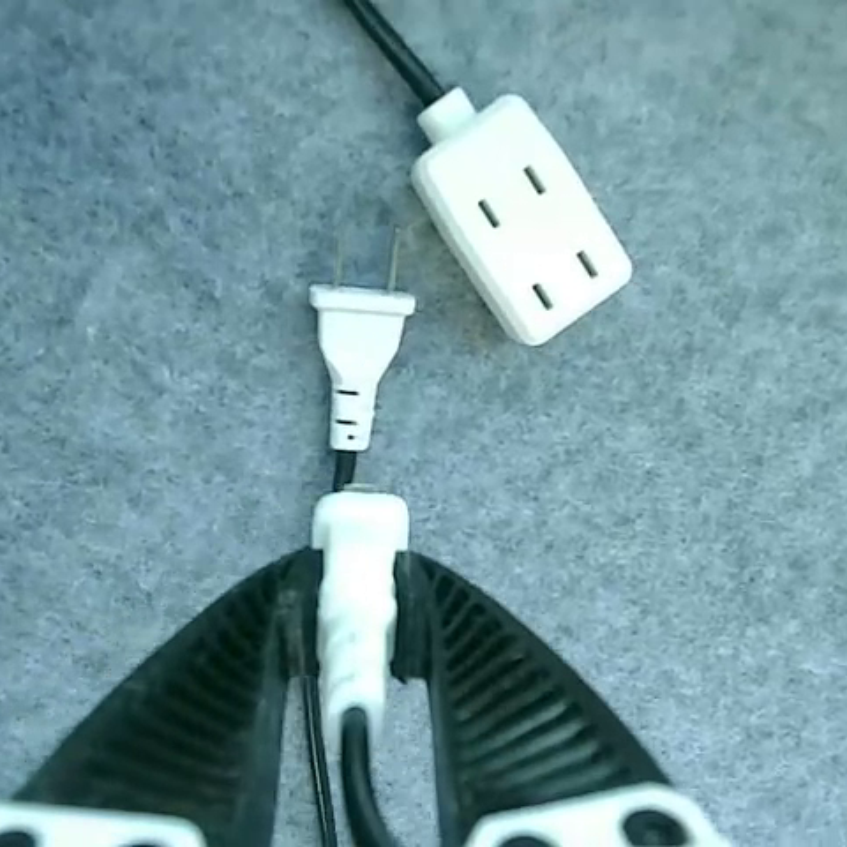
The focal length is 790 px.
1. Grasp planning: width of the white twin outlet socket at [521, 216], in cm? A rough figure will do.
3
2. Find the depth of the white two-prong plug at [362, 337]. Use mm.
185
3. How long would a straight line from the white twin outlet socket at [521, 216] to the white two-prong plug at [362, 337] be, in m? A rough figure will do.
0.05
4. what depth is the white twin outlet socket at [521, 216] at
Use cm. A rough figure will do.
17
